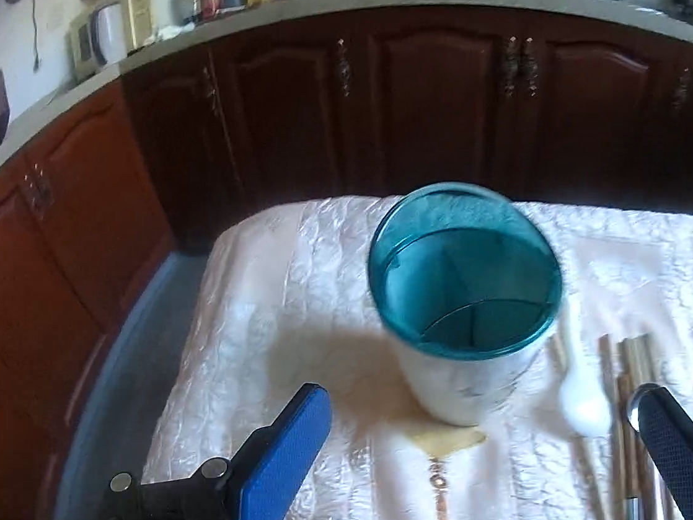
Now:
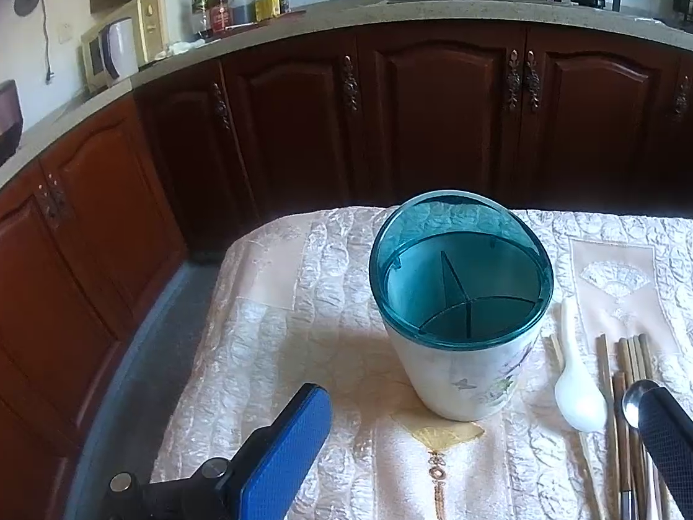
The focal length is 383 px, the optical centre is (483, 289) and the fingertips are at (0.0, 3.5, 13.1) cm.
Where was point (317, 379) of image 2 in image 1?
[313, 380]
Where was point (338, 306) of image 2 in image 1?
[330, 303]
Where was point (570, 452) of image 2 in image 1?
[574, 458]
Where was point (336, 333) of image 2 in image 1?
[329, 332]
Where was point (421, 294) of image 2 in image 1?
[422, 295]
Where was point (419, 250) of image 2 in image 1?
[419, 247]
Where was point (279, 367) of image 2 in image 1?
[270, 369]
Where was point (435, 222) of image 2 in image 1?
[436, 217]
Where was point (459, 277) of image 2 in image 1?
[462, 278]
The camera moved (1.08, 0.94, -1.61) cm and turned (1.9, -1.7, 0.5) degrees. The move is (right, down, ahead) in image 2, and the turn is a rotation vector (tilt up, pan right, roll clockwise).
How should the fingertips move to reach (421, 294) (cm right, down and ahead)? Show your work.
Match in image 1: (422, 295)
Lens distortion: small
Without the rotation = (422, 295) rotated by (-1.9, 1.7, -0.5) degrees = (434, 308)
Shift in y = 308 - 294 = 14 px
Pixels from centre = 308 - 289 = 19 px
Depth = (focal length × move down - pixels from centre × move ahead) / shift = (383 × 0.94 - 19 × (-1.61)) / 14 = (360.02 - (-30.59)) / 14 = 390.61 / 14 = 27.9 cm
Right of the camera = (x - centre x) × depth / focal length = (421 - 483) × 27.9 / 383 = -4.5 cm
Down from the camera = (y - centre y) × depth / focal length = (294 - 289) × 27.9 / 383 = 0.4 cm
Offset = (right, down, depth) - fingertips = (-4.5, 0.4, 27.9) - (0.0, 3.5, 13.1) = (-4.5, -3.1, 14.8) cm
Between the fingers? no
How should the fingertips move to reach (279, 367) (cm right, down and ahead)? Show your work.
Match in image 1: (270, 369)
Lens distortion: too large to triangulate
Estimated depth ≈ 31.1 cm
Right of the camera ≈ -18.7 cm
Down from the camera ≈ 7.1 cm
Offset = (right, down, depth) - fingertips = (-18.7, 7.1, 31.1) - (0.0, 3.5, 13.1) = (-18.7, 3.6, 18.0) cm
Between the fingers? no
